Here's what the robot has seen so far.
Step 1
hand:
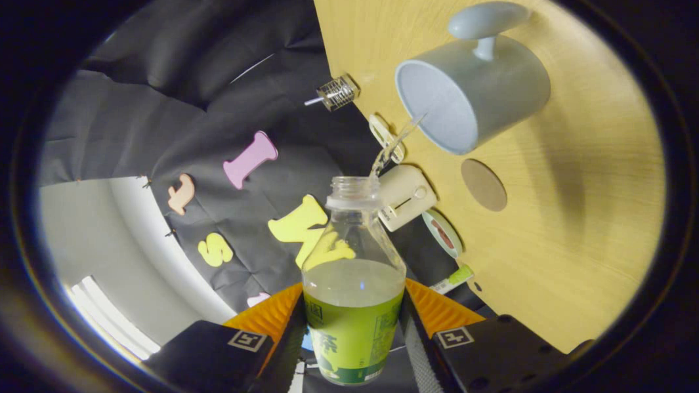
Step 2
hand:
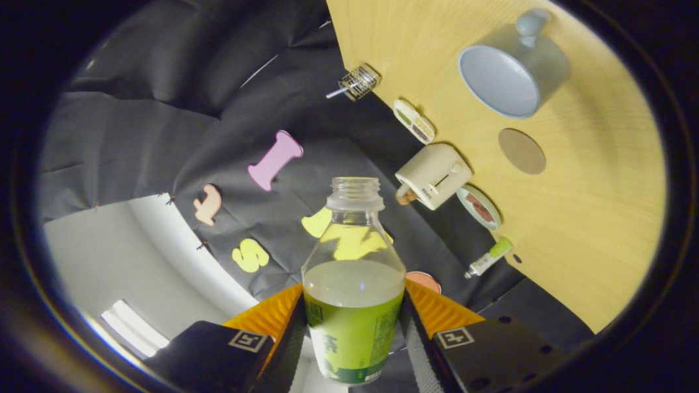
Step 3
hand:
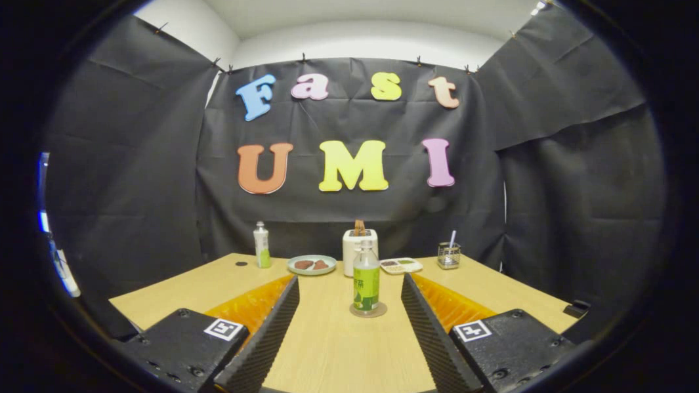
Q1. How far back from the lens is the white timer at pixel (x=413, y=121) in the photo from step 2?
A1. Roughly 61 cm.

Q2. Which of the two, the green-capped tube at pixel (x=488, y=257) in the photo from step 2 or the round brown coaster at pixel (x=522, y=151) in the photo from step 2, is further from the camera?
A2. That would be the green-capped tube.

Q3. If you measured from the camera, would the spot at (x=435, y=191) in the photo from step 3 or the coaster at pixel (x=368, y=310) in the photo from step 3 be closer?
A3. The coaster at pixel (x=368, y=310) in the photo from step 3.

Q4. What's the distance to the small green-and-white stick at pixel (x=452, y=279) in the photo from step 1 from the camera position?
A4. Maybe 69 cm.

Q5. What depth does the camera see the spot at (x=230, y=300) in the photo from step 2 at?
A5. 131 cm, roughly.

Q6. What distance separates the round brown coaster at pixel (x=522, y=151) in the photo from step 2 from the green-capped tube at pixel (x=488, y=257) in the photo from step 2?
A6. 57 cm or so.

